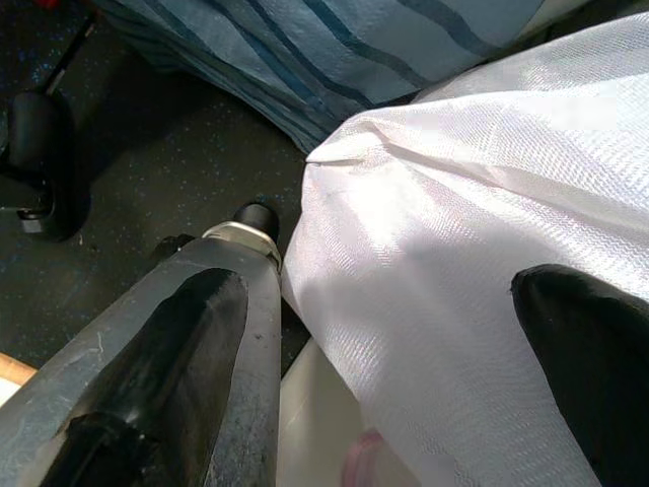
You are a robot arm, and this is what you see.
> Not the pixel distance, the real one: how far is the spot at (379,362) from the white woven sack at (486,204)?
6 cm
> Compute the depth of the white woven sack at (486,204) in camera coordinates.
14 cm
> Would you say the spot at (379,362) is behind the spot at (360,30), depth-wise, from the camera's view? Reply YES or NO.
NO
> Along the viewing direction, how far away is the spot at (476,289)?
12 cm
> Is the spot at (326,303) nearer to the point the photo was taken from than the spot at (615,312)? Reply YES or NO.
NO
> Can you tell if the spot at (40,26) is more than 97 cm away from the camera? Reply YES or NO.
NO
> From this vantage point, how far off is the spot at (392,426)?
12 cm
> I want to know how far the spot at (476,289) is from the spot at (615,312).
5 cm
